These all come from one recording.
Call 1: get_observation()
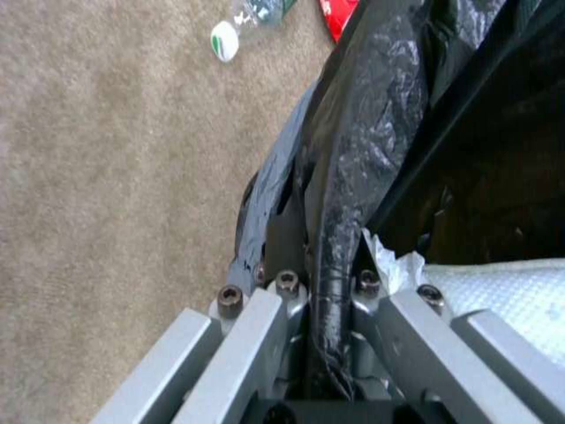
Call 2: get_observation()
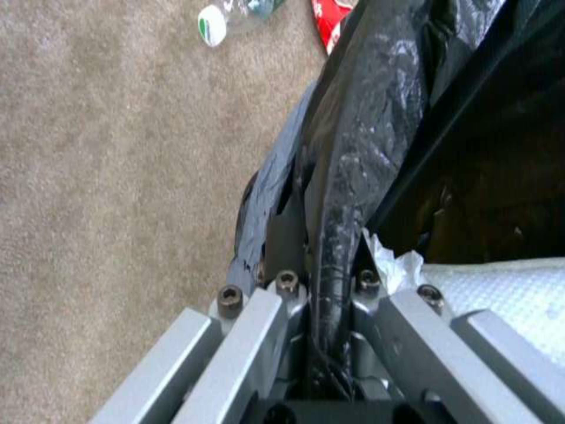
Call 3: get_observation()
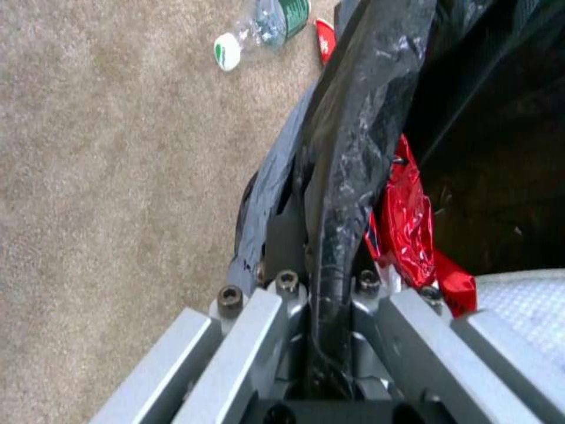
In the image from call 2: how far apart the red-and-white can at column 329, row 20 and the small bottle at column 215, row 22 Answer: The real-world distance between the red-and-white can at column 329, row 20 and the small bottle at column 215, row 22 is approximately 19.6 cm.
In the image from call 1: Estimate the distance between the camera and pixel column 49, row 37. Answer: From the look of it, pixel column 49, row 37 is 29.7 cm from the camera.
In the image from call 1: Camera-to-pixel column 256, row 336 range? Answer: The z-distance from the camera to pixel column 256, row 336 is 7.2 cm.
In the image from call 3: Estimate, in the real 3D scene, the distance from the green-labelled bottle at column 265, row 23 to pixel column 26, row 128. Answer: Going straight from the green-labelled bottle at column 265, row 23 to pixel column 26, row 128 covers 28.6 cm.
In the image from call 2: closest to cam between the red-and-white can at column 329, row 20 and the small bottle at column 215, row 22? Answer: Of the red-and-white can at column 329, row 20 and the small bottle at column 215, row 22, the shallower in depth is the small bottle.
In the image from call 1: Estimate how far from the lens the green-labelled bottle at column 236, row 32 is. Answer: The green-labelled bottle at column 236, row 32 has a depth from the camera of 36.0 cm.
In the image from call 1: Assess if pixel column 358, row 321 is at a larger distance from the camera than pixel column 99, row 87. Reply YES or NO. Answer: NO.
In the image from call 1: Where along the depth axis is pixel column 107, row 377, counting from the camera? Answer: From where the picture was taken, pixel column 107, row 377 is about 28.1 cm away.
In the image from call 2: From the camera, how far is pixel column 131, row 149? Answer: In camera coordinates, pixel column 131, row 149 has a depth of 31.3 cm.
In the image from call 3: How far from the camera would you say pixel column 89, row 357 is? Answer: Seen from the camera, pixel column 89, row 357 lies at a depth of 28.5 cm.
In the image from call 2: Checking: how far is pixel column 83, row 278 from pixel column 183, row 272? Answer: A straight line from pixel column 83, row 278 to pixel column 183, row 272 would be 9.6 cm long.
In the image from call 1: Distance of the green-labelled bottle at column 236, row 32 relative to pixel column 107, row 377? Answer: Straight-line distance, pixel column 107, row 377 to the green-labelled bottle at column 236, row 32: 32.3 cm.
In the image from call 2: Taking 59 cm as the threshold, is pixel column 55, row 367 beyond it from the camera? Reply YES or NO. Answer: NO.
